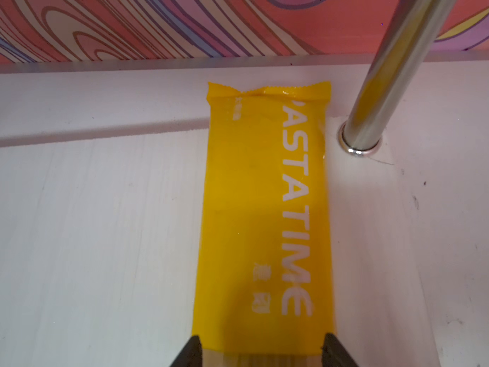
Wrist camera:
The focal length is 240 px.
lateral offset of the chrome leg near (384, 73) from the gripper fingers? 2.6 in to the right.
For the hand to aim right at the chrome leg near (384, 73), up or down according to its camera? Up.
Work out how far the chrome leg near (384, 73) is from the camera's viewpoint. 5.1 in.
